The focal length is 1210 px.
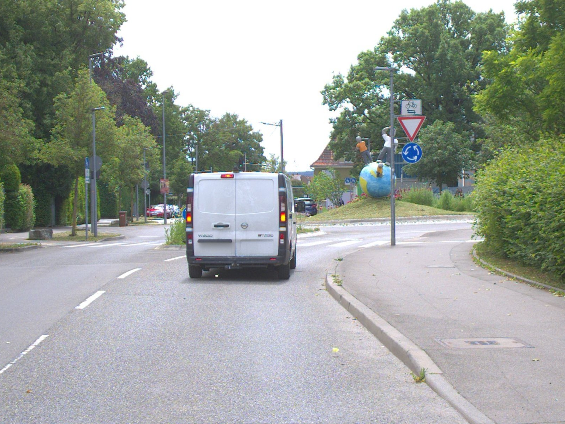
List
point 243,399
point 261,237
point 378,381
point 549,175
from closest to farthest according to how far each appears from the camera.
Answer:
point 243,399 < point 378,381 < point 549,175 < point 261,237

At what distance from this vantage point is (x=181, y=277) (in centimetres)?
2244

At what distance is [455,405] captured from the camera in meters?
8.84

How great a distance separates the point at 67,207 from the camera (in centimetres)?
7392

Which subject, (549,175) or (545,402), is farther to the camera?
(549,175)

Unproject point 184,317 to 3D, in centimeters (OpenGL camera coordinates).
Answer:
(-121, -130, -1500)

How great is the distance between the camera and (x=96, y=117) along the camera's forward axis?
49.7 meters

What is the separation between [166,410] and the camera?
8648 millimetres

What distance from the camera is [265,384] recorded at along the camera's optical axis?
9.91 meters

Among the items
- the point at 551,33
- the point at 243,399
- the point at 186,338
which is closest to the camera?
the point at 243,399

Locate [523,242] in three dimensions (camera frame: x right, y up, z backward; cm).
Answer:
(432, -54, -2182)

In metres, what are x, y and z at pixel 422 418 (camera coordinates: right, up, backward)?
(0.96, -1.41, -8.36)

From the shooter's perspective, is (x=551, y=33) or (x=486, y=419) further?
(x=551, y=33)

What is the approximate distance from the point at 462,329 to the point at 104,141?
37.9m

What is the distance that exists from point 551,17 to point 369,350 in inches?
686

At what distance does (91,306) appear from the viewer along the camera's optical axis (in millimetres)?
16445

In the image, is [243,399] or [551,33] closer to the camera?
[243,399]

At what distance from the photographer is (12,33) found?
2883 inches

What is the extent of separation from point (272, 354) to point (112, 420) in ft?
11.8

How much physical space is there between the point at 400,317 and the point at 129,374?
182 inches

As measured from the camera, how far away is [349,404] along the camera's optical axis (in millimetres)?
9016

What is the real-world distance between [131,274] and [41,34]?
5334cm

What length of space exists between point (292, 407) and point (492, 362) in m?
2.25
